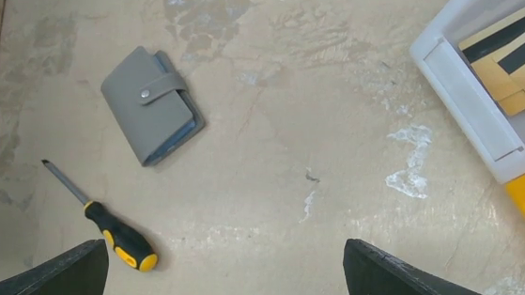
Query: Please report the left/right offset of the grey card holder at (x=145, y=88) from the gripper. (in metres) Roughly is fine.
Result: left by 0.08 m
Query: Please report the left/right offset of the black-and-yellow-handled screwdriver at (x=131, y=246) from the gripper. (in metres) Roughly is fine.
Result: left by 0.09 m
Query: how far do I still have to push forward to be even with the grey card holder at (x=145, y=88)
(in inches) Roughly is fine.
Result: about 10 in
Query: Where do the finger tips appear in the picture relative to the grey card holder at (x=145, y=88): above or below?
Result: below
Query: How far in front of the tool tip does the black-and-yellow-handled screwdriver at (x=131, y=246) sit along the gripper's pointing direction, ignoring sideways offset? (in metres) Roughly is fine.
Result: about 0.14 m
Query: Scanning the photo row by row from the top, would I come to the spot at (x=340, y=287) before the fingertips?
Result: no
